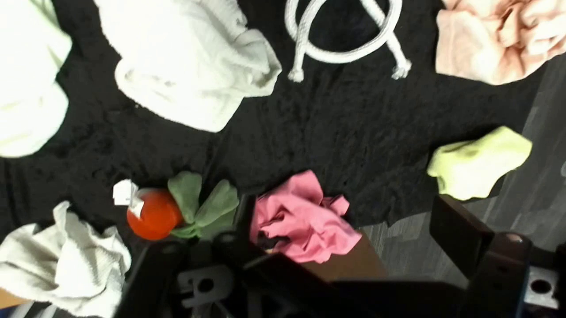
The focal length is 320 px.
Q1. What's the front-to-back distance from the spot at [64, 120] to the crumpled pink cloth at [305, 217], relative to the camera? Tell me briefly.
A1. Looks like 12.4 cm.

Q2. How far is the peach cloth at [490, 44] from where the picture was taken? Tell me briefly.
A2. The camera is 40.8 cm from the peach cloth at [490, 44].

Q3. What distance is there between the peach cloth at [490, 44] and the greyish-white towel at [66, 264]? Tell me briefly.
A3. Looks like 63.3 cm.

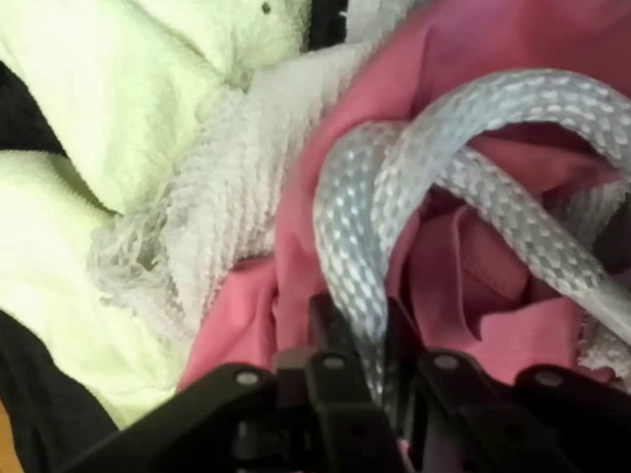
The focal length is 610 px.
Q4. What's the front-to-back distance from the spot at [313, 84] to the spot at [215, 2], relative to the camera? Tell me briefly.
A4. Looks like 3.6 cm.

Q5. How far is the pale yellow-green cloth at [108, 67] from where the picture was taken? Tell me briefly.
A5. The camera is 22.1 cm from the pale yellow-green cloth at [108, 67].

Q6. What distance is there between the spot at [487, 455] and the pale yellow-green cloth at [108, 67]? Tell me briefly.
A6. Looks like 18.8 cm.

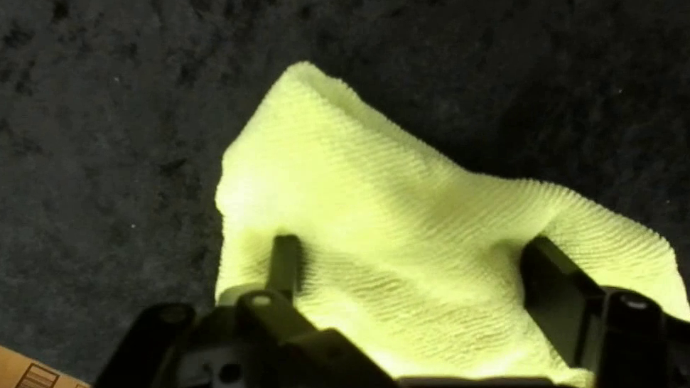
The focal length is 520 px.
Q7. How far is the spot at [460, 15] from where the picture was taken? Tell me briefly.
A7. The camera is 16.3 cm from the spot at [460, 15].

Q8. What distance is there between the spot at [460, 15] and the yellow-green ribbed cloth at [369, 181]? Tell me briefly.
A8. Looks like 6.0 cm.

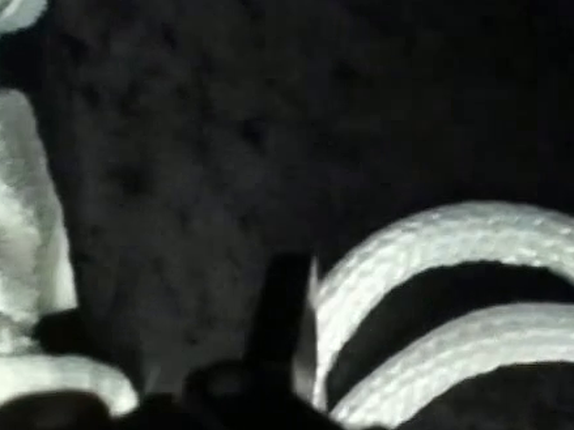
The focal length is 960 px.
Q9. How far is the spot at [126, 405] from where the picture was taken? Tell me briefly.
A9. The camera is 24.6 cm from the spot at [126, 405].

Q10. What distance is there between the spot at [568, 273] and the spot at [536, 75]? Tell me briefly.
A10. Looks like 4.9 cm.

